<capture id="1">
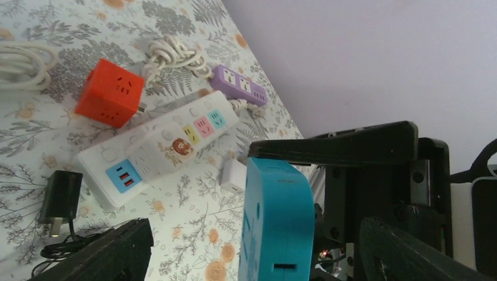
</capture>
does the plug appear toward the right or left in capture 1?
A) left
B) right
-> A
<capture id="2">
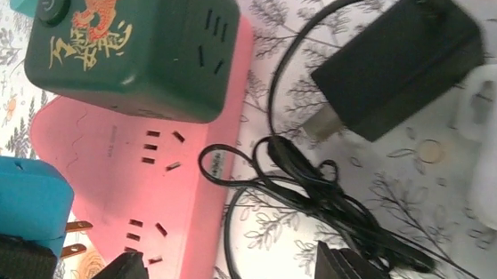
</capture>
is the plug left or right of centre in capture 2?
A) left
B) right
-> B
